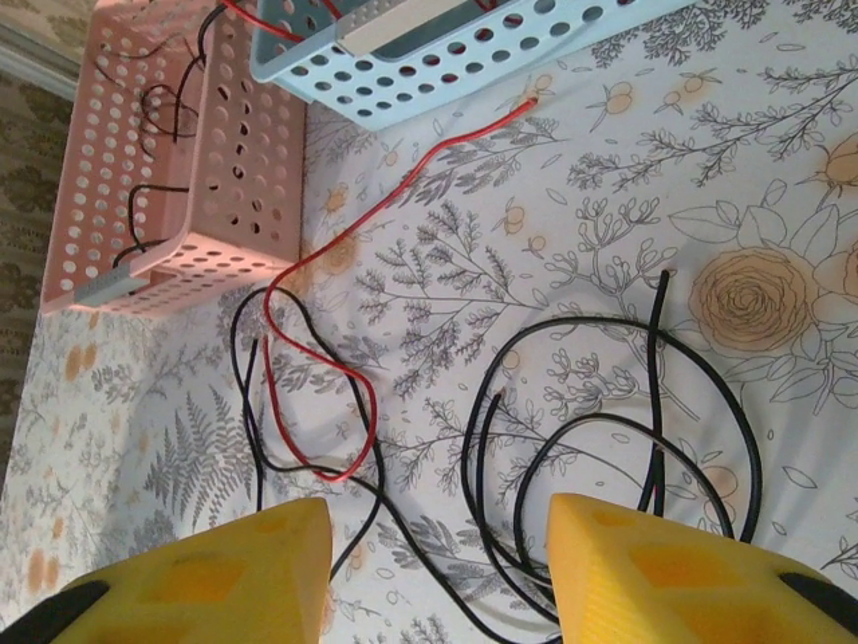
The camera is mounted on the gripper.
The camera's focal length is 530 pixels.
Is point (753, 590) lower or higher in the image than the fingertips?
Point (753, 590) is lower in the image.
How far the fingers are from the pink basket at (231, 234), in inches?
It measures 9.9 in.
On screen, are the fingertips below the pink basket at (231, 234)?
Yes.
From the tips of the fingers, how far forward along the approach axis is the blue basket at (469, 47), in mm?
Roughly 200 mm ahead of the tips.
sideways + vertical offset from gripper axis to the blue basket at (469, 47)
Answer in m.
Move the gripper 0.017 m to the right and 0.085 m up.
